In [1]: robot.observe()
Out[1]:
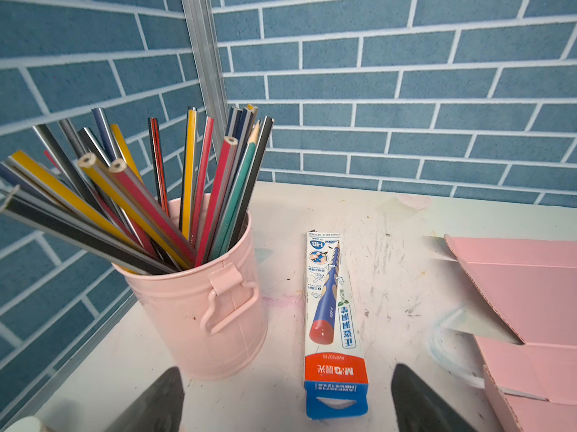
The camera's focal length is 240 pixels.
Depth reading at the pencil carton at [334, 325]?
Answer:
~21.4 cm
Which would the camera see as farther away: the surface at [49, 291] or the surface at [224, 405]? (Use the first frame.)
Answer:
the surface at [49, 291]
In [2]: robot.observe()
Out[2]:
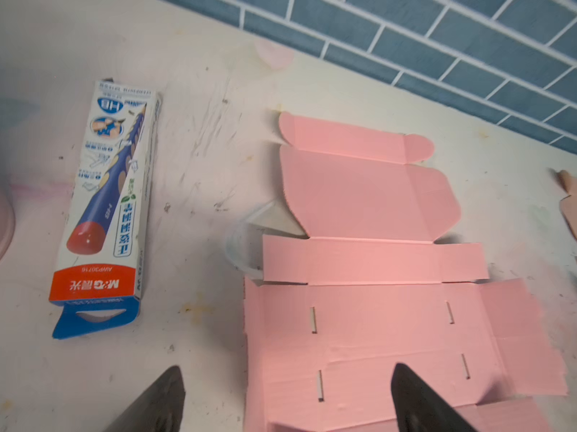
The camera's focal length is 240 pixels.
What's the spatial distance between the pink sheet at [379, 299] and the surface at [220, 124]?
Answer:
~23.0 cm
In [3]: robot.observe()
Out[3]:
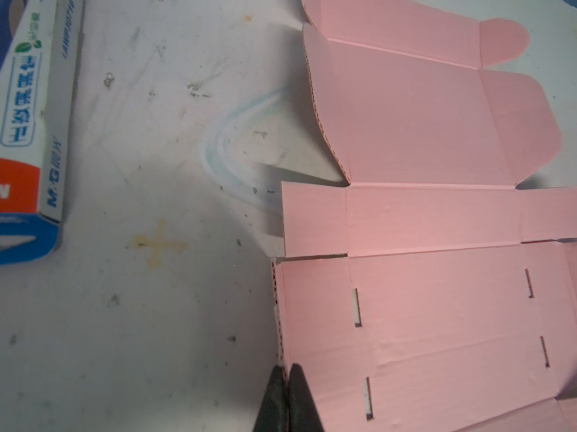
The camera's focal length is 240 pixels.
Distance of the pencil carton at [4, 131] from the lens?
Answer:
~10.0 cm
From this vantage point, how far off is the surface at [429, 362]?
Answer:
~13.8 cm
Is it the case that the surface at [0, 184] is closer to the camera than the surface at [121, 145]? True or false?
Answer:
true
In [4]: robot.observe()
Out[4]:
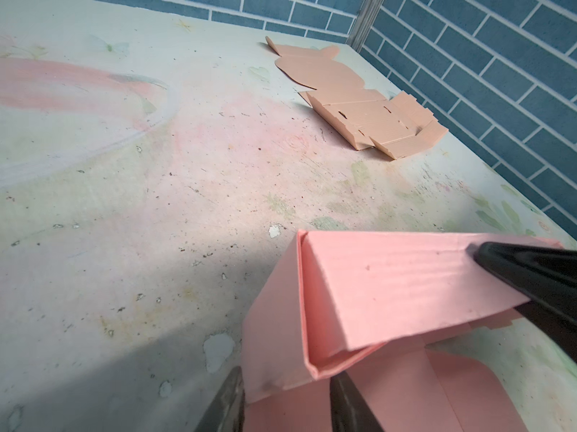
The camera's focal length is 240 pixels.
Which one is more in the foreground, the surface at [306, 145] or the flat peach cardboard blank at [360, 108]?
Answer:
the surface at [306, 145]
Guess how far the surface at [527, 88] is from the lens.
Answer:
~50.9 cm
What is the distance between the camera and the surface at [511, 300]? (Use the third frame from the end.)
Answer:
~26.9 cm
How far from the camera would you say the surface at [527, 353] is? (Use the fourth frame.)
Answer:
~23.7 cm
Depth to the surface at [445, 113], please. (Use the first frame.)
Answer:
~39.8 cm
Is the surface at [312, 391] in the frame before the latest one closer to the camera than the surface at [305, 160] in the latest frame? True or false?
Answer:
true
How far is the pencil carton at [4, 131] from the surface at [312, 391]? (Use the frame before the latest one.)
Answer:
~17.3 cm
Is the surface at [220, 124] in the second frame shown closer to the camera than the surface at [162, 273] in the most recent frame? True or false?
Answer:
false
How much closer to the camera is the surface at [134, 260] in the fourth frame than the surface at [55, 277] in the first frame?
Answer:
8.5 cm
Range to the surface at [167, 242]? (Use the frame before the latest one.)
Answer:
~12.0 cm
